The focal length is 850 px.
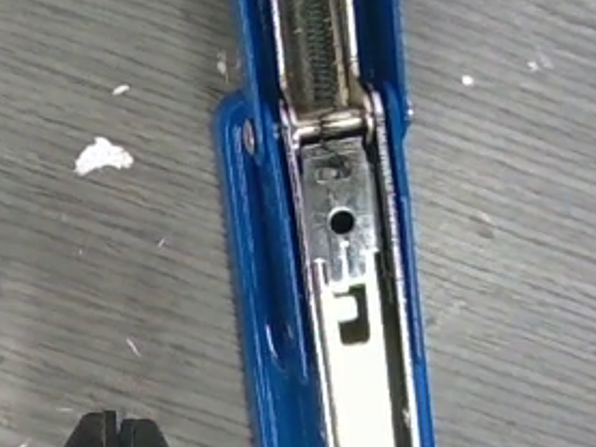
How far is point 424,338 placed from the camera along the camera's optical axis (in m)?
0.174

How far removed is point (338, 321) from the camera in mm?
141

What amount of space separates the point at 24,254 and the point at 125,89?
0.037 meters

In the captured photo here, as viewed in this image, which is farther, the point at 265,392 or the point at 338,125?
the point at 265,392

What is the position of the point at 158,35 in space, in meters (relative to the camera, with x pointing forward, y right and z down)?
(0.156, -0.025, -0.034)

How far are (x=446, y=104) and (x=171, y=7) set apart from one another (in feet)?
0.174

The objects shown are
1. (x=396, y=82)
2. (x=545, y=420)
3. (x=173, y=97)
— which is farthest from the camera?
(x=545, y=420)

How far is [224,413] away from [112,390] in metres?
0.023

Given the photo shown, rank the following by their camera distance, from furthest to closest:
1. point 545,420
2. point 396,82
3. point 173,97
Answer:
point 545,420
point 173,97
point 396,82

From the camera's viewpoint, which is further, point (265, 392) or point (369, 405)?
point (265, 392)

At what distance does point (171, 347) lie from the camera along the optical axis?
166 millimetres

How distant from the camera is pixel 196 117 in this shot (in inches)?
6.27

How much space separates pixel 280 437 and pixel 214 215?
45 millimetres

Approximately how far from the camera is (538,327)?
17.7 centimetres

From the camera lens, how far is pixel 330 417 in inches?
5.60

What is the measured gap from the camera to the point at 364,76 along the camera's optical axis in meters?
0.138

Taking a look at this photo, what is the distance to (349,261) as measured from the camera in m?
0.140

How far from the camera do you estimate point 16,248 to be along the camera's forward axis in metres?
0.158

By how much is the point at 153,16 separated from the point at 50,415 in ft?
0.263

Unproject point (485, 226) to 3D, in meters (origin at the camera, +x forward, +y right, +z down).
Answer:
(0.172, 0.035, 0.001)

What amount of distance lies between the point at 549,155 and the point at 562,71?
15 mm

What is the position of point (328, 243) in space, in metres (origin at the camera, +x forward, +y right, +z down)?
(0.139, 0.004, 0.003)

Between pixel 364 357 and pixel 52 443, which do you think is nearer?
pixel 364 357
